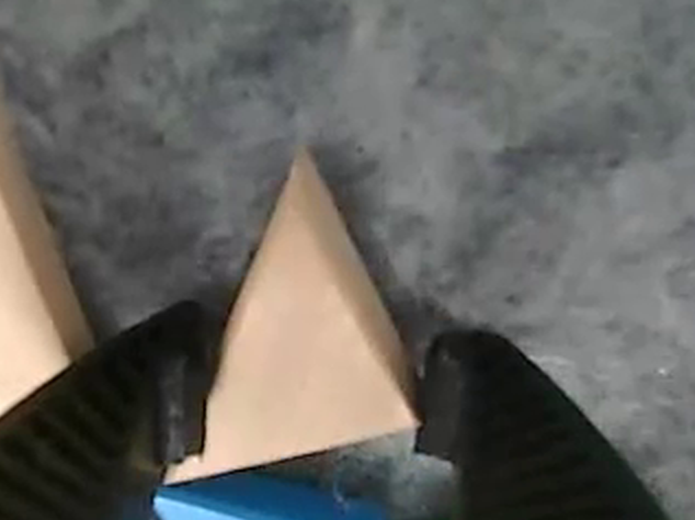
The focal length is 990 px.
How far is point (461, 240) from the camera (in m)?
0.119
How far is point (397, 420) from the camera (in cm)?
12.3
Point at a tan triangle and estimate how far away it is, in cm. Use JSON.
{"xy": [314, 378], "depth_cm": 12.2}
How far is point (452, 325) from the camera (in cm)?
12.5
